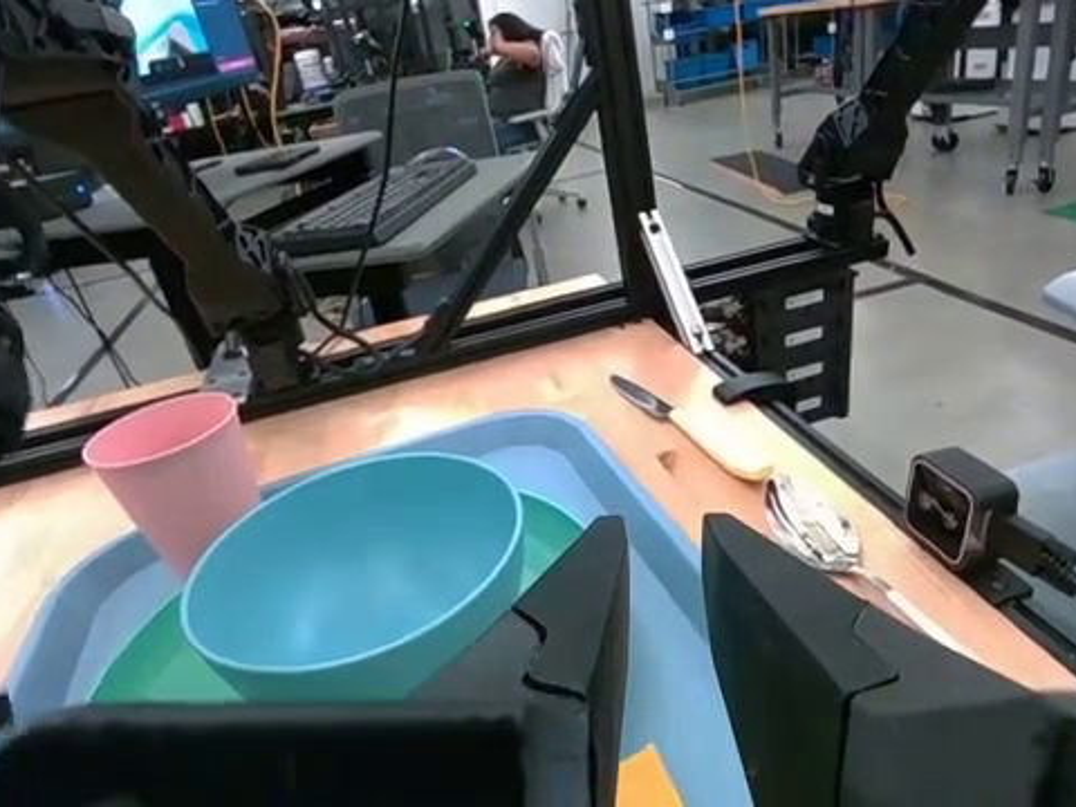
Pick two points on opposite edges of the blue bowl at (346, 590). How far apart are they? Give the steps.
Physical span ≈ 14.7 cm
Edges: (191, 577), (518, 577)
Apparent span = 518 - 191 = 327 px
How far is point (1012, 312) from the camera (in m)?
2.63
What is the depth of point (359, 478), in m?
0.38
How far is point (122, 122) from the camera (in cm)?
40.9
